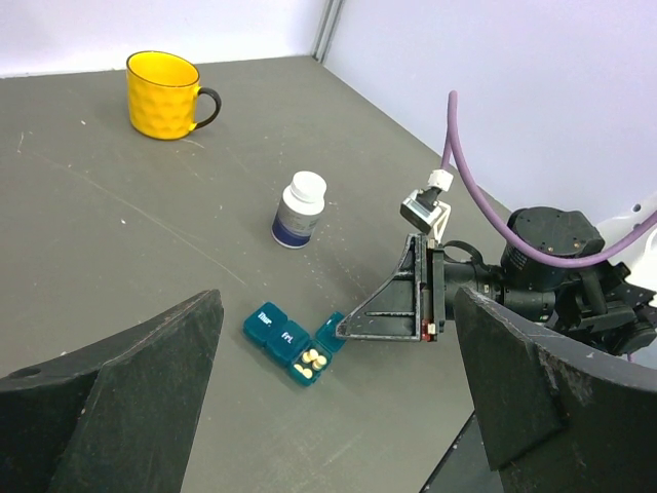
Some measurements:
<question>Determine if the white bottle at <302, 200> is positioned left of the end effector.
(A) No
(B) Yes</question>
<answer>B</answer>
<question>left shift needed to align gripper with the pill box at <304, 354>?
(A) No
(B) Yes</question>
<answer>B</answer>
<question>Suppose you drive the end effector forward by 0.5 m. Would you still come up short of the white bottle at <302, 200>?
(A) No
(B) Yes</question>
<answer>A</answer>
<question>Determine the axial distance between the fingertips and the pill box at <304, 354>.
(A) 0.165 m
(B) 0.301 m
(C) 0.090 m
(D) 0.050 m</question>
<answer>C</answer>
